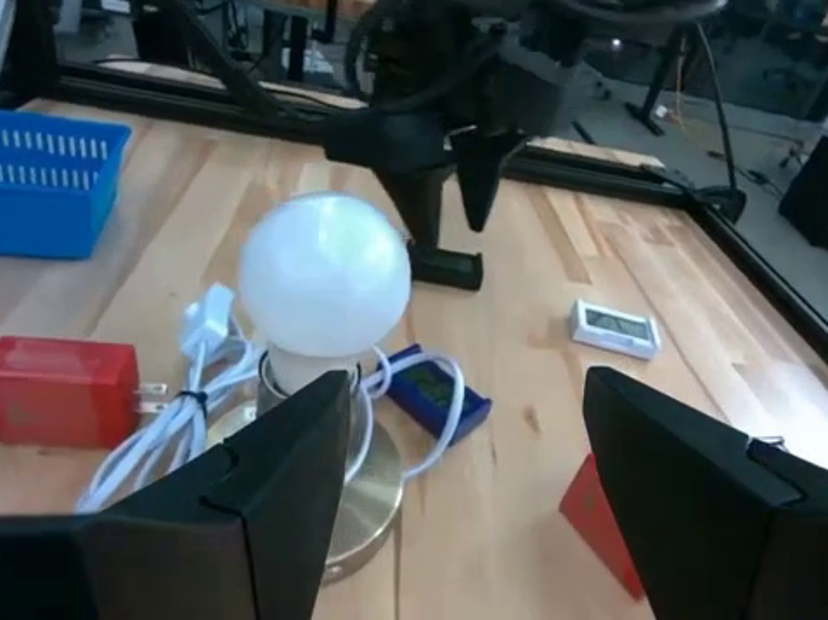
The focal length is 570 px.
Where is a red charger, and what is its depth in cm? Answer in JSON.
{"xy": [58, 385], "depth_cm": 23.9}
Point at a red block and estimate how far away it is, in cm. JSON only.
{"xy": [586, 508], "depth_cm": 27.5}
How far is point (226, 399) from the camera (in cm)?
29.7
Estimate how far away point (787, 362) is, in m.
0.452
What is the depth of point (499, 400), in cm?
35.1
